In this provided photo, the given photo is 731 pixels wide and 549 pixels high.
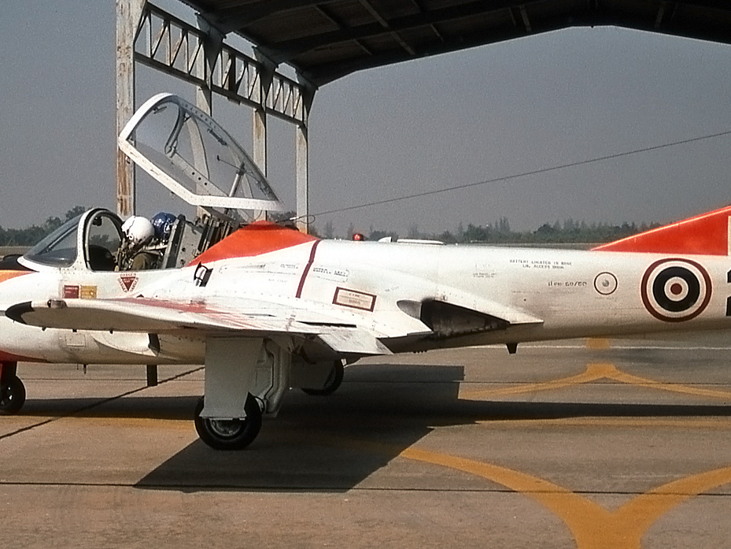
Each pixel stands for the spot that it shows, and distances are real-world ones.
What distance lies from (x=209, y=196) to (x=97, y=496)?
13.3ft

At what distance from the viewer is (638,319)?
10224mm

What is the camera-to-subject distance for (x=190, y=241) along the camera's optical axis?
11.0 meters

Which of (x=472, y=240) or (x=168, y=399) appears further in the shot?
(x=472, y=240)

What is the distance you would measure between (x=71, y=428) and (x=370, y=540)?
203 inches

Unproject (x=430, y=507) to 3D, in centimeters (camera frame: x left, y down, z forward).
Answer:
(-47, 169, 730)

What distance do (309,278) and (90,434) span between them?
8.90 feet

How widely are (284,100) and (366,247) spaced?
53.4ft

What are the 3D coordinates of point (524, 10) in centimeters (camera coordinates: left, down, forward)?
(-382, -634, 2430)

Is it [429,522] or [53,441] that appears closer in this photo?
[429,522]

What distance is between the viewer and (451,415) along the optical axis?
11.3 metres

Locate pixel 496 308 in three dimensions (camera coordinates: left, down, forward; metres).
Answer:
(-1.37, 0.35, 10.47)

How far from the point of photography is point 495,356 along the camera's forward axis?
17145mm

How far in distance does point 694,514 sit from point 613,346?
11.3 meters

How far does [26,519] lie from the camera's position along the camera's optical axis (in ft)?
23.4

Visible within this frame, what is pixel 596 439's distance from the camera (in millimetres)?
9700

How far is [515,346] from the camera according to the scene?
11.0 meters

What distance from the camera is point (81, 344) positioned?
10855 mm

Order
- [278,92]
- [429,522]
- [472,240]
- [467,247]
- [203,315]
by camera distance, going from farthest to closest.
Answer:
1. [278,92]
2. [472,240]
3. [467,247]
4. [203,315]
5. [429,522]

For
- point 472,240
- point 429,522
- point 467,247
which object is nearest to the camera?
point 429,522

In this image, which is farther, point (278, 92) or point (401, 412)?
point (278, 92)

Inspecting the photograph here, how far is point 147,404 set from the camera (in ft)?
40.2

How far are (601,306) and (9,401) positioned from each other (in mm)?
6661
